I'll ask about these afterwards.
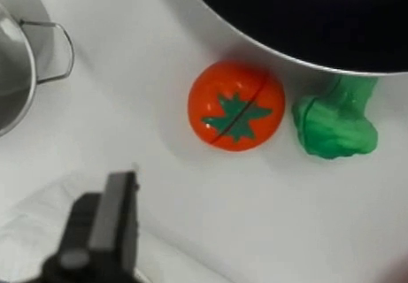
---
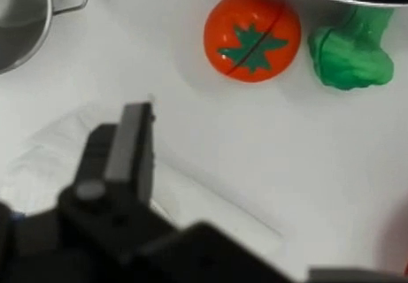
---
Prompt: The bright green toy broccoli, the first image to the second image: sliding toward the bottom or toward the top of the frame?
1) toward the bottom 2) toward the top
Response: 2

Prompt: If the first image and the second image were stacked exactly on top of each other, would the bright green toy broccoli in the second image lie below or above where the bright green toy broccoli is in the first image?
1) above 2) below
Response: 1

